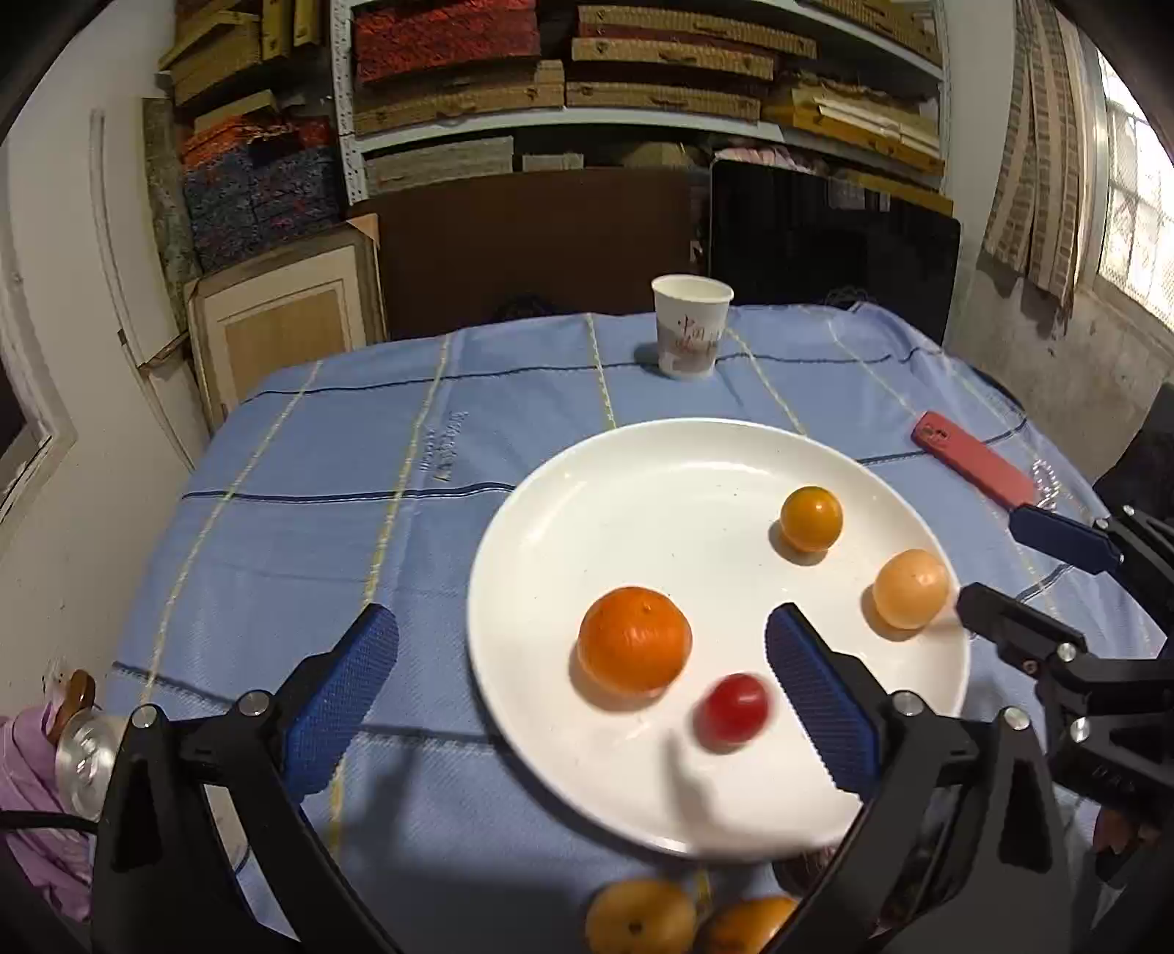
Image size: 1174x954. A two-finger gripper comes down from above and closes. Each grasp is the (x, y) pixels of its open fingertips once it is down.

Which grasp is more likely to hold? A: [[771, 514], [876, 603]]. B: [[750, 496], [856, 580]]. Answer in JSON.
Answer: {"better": "B", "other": "blocked"}

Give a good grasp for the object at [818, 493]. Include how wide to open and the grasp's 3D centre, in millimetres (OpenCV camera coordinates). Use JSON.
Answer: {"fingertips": [[760, 522], [847, 546]], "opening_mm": 56, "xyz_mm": [130, 30, 237]}

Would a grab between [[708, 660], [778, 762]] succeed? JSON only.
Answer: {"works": true}

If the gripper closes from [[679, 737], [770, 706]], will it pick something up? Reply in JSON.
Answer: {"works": true}

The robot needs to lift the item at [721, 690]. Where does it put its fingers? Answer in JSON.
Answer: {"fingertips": [[658, 769], [779, 669]]}

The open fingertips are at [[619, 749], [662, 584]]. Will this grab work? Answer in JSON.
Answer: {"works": true}

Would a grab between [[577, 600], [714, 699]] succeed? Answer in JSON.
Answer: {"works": false, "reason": "blocked"}

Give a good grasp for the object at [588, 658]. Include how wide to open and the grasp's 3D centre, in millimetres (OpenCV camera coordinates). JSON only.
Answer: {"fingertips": [[560, 659], [693, 626]], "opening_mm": 63, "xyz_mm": [22, 71, 193]}

